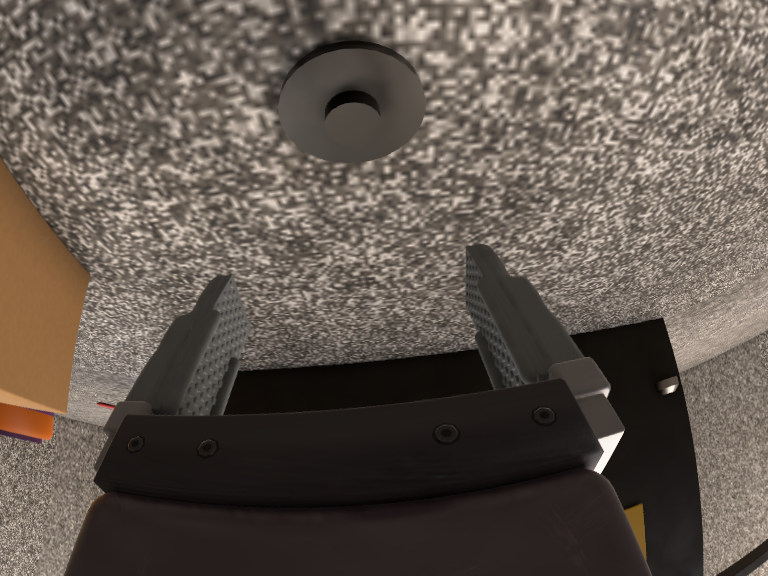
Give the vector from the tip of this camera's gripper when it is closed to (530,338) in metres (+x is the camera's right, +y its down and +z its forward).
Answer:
(0.052, 0.013, -0.060)

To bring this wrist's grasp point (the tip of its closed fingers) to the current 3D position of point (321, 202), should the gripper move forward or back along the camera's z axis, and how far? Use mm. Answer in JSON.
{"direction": "forward", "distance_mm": 81}

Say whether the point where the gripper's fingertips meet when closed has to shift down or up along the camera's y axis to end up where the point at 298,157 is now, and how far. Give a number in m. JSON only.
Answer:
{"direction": "up", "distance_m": 0.073}

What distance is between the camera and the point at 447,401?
0.065 m

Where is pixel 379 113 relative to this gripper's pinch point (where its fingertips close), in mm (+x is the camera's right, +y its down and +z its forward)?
(12, -79, 3)

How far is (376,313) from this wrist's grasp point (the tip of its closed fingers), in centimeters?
26.1

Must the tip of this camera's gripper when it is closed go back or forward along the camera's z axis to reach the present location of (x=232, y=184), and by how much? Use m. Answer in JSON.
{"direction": "forward", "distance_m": 0.054}

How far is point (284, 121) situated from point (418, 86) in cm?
6.5

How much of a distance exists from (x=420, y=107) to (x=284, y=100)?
6.4 cm

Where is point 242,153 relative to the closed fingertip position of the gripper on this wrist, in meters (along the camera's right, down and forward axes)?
(-0.064, -0.074, 0.034)

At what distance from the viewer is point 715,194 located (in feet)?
0.790

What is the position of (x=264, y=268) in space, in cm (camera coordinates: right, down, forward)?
(-10.0, -1.6, 30.1)

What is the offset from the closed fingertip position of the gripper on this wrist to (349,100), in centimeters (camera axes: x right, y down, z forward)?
(-0.1, -8.1, -0.5)

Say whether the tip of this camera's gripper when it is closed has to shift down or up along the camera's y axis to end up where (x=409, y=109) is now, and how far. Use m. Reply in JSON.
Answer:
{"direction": "up", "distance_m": 0.085}

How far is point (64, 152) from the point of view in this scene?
152 millimetres

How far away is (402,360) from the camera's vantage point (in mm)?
589

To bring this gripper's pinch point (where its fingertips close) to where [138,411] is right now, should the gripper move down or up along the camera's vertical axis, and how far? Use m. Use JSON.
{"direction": "down", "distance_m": 0.031}

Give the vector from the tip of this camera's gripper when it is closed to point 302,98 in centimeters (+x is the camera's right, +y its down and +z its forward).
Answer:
(-2.3, -8.6, -0.1)

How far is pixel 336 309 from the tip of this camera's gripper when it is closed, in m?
0.243

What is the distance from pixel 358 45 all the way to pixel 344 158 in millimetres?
66
